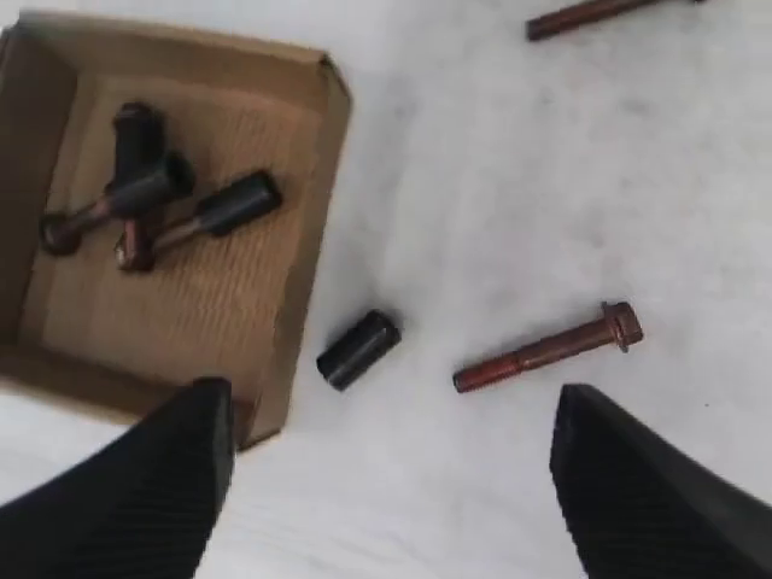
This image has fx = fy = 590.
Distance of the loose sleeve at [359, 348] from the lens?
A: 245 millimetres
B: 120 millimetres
A

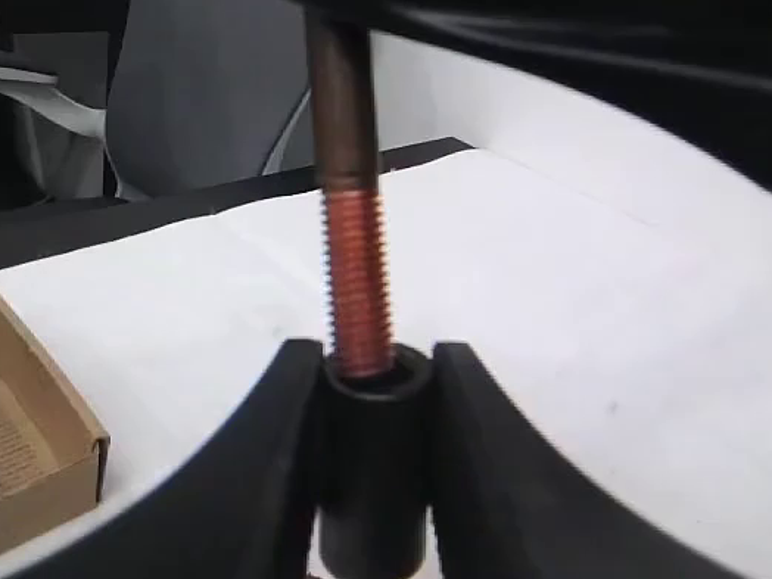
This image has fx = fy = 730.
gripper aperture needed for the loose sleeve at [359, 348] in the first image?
18 millimetres

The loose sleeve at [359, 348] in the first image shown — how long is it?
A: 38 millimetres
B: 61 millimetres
A

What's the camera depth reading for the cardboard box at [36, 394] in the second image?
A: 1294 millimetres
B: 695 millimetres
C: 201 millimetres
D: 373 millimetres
D

